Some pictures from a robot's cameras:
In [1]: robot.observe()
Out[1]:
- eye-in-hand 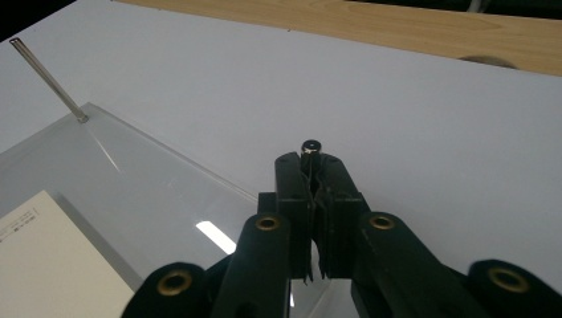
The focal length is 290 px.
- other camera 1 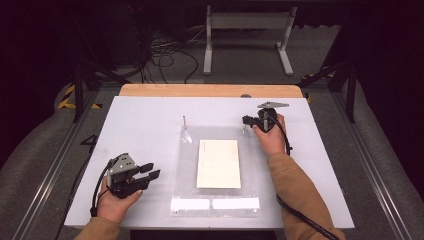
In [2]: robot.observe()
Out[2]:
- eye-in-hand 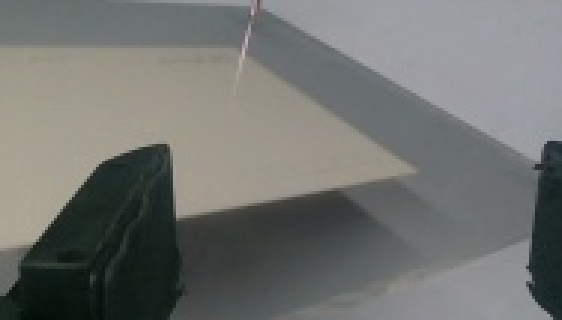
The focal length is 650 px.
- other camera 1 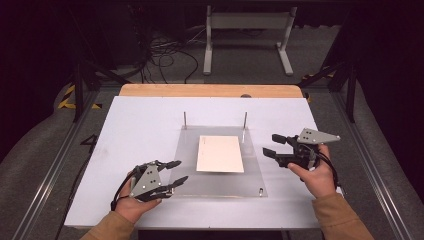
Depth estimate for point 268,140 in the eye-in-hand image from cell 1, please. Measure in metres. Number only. 0.184
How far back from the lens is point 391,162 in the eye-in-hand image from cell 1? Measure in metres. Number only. 0.156
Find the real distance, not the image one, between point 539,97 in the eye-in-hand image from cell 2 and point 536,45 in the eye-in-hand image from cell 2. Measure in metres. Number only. 0.051
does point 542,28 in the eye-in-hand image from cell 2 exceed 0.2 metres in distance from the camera yes
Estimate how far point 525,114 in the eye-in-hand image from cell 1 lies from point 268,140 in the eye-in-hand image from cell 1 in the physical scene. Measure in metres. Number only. 0.146
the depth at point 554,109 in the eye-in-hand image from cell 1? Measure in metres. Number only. 0.157
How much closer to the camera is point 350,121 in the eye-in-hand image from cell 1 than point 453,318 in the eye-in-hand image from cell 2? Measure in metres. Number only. 0.048
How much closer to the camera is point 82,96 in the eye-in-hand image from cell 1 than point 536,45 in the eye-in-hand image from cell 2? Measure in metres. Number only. 0.096
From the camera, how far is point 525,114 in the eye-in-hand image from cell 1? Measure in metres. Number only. 0.159
